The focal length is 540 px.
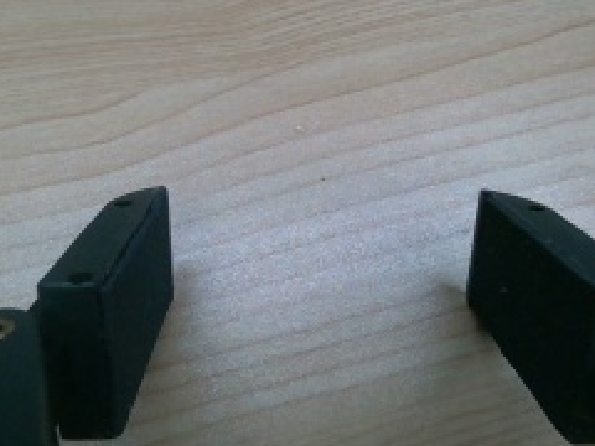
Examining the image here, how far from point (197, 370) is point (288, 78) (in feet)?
0.24

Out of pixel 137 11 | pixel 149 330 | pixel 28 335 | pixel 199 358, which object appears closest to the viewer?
pixel 28 335

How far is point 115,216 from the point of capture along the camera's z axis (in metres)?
0.08

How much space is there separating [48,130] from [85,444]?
72mm

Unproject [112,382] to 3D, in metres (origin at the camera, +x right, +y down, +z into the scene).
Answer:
(-0.023, 0.020, 0.067)

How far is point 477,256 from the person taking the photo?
0.310 feet

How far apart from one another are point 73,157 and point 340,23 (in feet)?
0.26

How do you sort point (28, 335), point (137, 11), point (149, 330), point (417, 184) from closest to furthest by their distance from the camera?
point (28, 335) → point (149, 330) → point (417, 184) → point (137, 11)

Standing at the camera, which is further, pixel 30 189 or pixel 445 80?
pixel 445 80

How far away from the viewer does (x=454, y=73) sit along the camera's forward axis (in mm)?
138

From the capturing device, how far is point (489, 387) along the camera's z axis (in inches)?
4.03

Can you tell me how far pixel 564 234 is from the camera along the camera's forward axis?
0.08 m

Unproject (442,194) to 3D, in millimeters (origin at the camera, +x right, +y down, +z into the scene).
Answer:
(32, -6, 122)

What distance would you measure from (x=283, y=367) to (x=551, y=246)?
52 millimetres

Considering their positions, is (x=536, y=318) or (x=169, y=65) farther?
(x=169, y=65)

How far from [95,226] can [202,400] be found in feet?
0.13

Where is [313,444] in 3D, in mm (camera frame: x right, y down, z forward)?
(3, 39, 96)

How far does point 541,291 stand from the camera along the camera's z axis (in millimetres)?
77

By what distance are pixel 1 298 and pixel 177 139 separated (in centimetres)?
5.1

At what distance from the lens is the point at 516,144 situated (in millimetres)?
129

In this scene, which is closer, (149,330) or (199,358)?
(149,330)

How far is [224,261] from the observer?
11.2 cm

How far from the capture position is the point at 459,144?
5.04 inches
